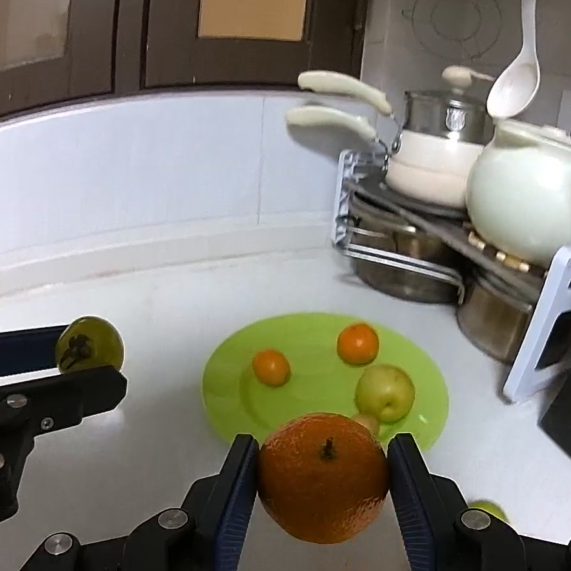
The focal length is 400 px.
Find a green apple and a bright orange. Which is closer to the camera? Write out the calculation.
Green apple: pixel (383, 395), depth ≈ 31.0 cm
Bright orange: pixel (272, 369), depth ≈ 34.9 cm
Comparison: 31.0 < 34.9
Answer: green apple
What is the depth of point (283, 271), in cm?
56.9
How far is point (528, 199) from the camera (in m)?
0.299
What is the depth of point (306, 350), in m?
0.409
